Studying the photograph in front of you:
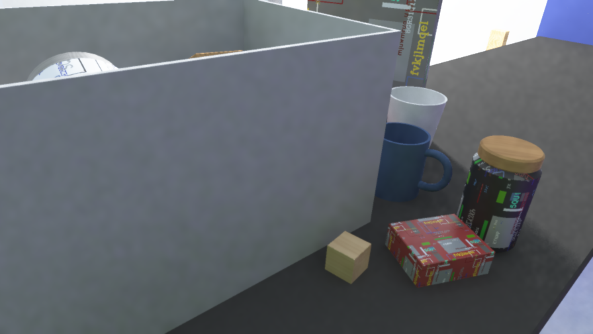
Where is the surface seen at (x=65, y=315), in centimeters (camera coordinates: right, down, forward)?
(-15.3, 9.9, 27.6)

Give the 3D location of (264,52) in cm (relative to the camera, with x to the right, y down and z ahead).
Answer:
(-2.3, -8.2, 29.7)

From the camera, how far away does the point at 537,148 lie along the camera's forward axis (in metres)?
0.424

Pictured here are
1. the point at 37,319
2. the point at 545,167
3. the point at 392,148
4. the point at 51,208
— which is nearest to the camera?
the point at 51,208

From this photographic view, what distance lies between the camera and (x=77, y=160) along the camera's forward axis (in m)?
0.241

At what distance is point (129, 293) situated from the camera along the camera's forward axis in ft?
0.994

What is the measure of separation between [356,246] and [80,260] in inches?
9.48

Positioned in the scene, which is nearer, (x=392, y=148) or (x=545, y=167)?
(x=392, y=148)

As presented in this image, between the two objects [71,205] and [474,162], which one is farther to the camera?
[474,162]

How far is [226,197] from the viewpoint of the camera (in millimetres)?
328

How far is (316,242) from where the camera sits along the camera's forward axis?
43.7cm

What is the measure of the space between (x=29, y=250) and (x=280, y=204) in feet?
0.636

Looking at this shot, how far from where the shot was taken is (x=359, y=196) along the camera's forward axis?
457mm

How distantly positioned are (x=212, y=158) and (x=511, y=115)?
0.735 m

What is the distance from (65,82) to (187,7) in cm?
32.7

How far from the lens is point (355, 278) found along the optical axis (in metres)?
0.407

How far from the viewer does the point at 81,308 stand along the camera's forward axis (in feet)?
0.925

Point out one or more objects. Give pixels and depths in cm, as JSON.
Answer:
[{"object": "cube", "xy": [347, 256], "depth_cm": 39.2}, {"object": "box", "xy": [438, 250], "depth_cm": 40.8}, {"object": "jar", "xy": [500, 189], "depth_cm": 41.3}, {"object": "mug", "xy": [407, 163], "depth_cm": 50.9}]
